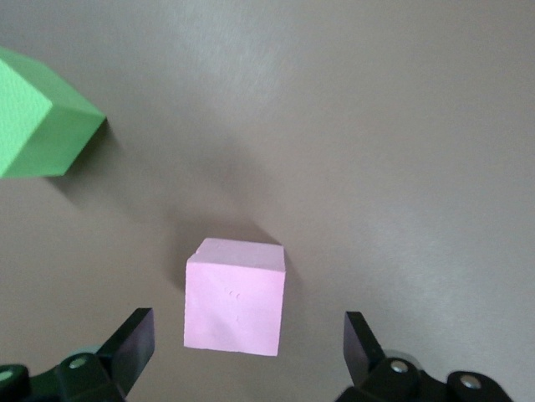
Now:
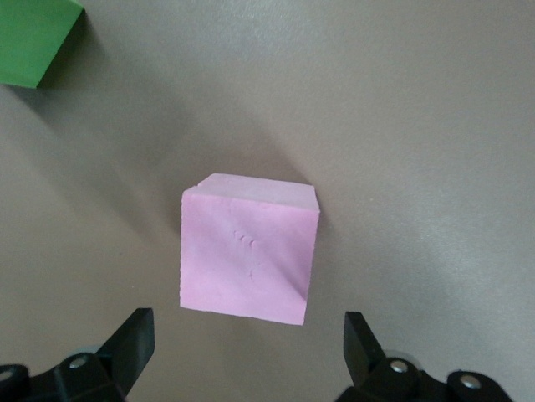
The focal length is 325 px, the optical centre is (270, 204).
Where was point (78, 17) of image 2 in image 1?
[101, 124]
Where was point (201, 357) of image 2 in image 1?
[195, 388]
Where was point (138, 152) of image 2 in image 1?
[145, 222]
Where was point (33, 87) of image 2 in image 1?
[62, 175]
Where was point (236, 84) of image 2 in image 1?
[222, 170]
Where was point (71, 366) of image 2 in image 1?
on the gripper
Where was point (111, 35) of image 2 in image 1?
[126, 135]
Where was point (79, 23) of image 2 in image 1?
[101, 129]
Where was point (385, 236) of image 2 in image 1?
[340, 282]
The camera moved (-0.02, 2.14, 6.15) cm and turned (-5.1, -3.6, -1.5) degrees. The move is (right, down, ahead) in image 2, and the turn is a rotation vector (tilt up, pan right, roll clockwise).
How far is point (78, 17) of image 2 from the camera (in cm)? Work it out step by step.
Same point in image 1: (101, 124)
Lens distortion: small
Corrected for the turn = (101, 124) rotated by (5.1, 3.6, 1.5) degrees = (125, 91)
Parallax in y = 91 - 17 = 74 px
Pixels from centre = 91 - 204 = -113 px
Depth = (focal length * move down - pixels from centre * move ahead) / parallax = (325 * 2.14 - (-113) * 6.15) / 74 = (695.5 - (-694.95)) / 74 = 1390.45 / 74 = 18.8 cm
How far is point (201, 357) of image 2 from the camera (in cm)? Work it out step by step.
Same point in image 1: (195, 388)
Lens distortion: small
Corrected for the turn = (195, 388) rotated by (5.1, 3.6, 1.5) degrees = (215, 348)
Parallax in x = 215 - 201 = 14 px
Pixels from centre = 215 - 270 = -55 px
Depth = (focal length * move right - pixels from centre * move ahead) / parallax = (325 * (-0.02) - (-55) * 6.15) / 14 = (-6.5 - (-338.25)) / 14 = 331.75 / 14 = 23.7 cm
